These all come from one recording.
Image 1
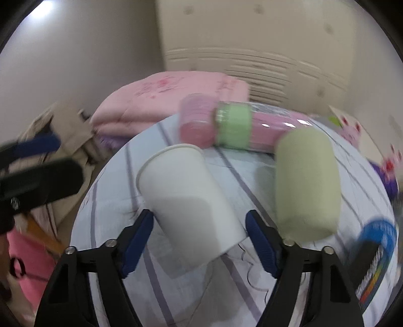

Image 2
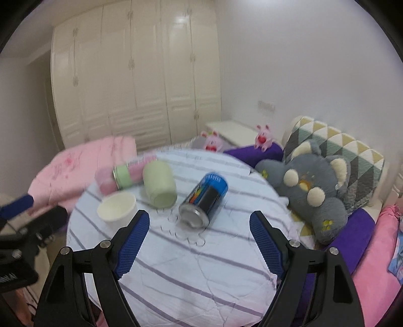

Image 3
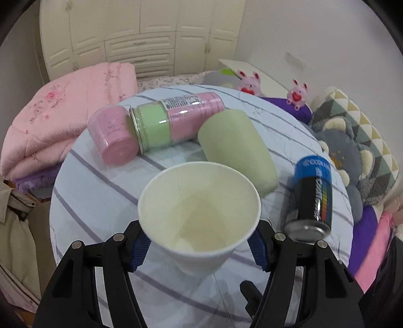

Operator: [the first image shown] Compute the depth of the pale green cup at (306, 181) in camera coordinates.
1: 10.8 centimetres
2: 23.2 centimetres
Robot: 1
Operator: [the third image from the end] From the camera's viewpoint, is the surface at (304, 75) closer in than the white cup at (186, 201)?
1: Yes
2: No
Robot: 2
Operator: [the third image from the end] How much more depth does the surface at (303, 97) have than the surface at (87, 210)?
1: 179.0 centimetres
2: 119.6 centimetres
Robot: 2
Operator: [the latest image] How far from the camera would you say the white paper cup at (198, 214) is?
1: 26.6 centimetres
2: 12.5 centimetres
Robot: 2
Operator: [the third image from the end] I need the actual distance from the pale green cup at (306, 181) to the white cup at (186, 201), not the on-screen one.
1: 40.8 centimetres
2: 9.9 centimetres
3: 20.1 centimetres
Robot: 2
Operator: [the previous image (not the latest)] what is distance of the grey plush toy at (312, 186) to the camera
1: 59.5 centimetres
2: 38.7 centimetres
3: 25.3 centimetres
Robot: 1
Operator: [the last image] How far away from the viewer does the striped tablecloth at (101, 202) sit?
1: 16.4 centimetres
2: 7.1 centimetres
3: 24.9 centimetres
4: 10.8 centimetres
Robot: 1
